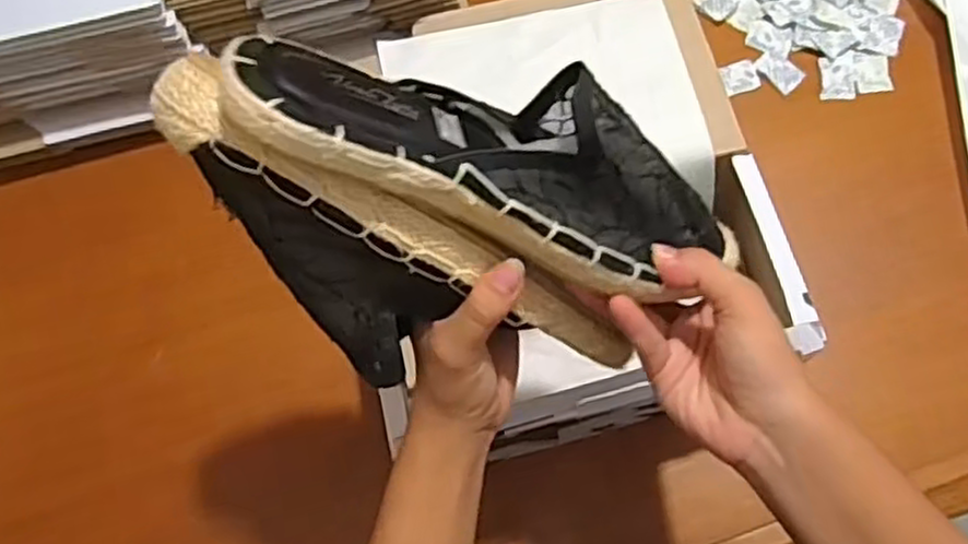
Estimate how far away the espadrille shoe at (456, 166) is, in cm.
33.9
